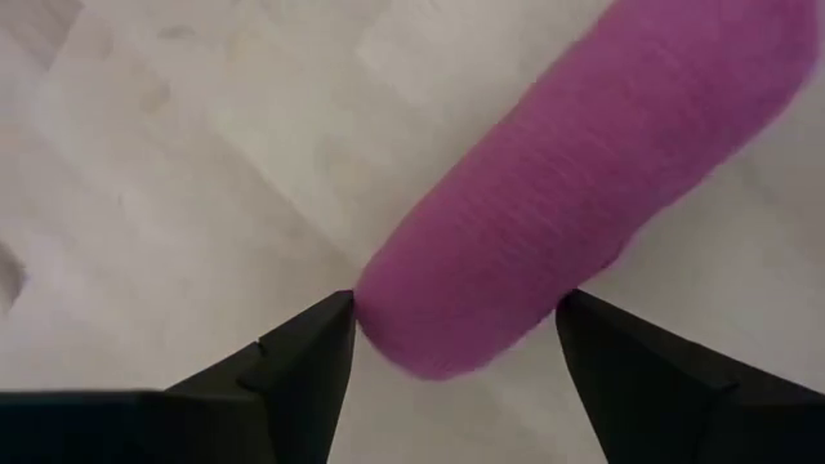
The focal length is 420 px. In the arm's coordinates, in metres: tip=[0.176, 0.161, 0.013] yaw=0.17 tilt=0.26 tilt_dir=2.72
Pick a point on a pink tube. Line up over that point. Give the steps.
Pink tube: pixel (542, 193)
Spot straight below the gripper: (454, 305)
Gap right in the picture ≈ 0.019 m
Gap up in the picture ≈ 0.031 m
Picture right, in the arm's axes = (cos(yaw), sin(yaw)) = (cos(0.17), sin(0.17)) = (0.986, 0.169)
Picture up, in the arm's axes = (-sin(yaw), cos(yaw)) = (-0.169, 0.986)
Move = gap right × picture right + gap up × picture up = 0.019 × (0.986, 0.169) + 0.031 × (-0.169, 0.986) = (0.013, 0.034) m
New position = tip + move = (0.176, 0.161) + (0.013, 0.034) = (0.189, 0.195) m
Length of the move = √(0.013² + 0.034²) = 0.036 m
Lined up before the move (within 0.02 m)? 0.036 ≥ 0.02, so no
